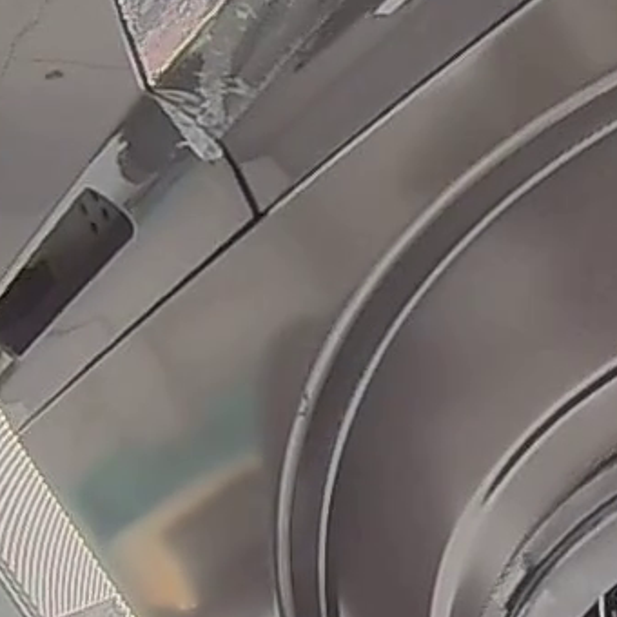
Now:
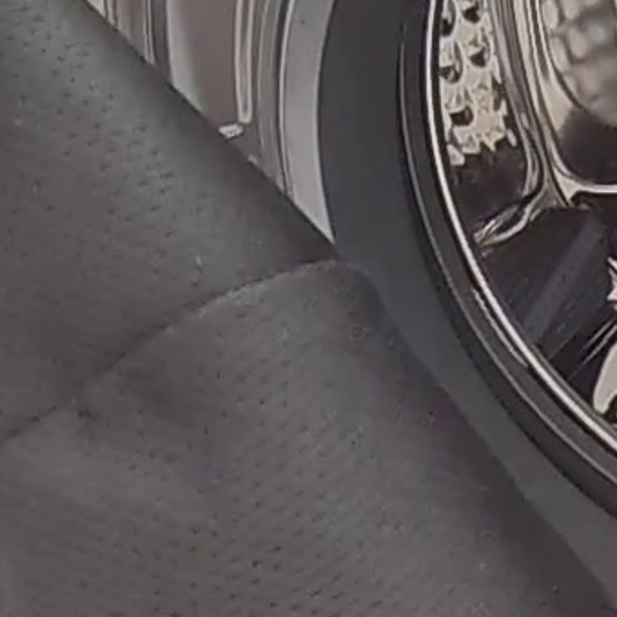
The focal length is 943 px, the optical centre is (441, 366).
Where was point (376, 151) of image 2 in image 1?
out of view
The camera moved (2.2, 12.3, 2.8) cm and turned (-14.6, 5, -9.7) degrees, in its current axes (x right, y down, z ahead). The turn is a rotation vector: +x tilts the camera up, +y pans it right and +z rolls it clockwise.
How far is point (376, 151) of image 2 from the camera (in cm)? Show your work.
Match in image 1: out of view, so can't triangulate
Depth by eye ≈ 31.5 cm
